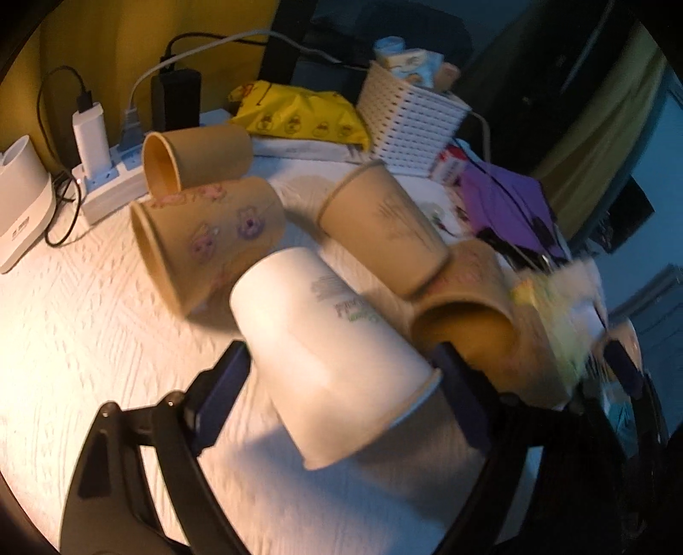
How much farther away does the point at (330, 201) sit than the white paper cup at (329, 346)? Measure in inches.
3.1 in.
